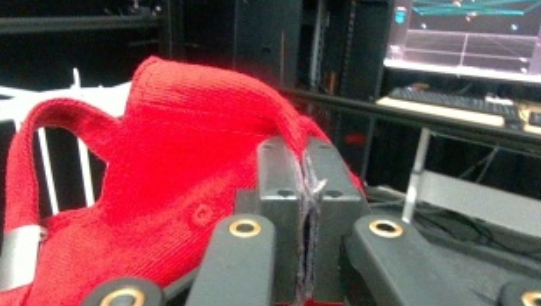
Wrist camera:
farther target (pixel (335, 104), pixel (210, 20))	pixel (210, 20)
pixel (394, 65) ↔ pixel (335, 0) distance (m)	0.63
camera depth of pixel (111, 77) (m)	1.44
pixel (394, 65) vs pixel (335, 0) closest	pixel (394, 65)
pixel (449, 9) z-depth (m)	1.46
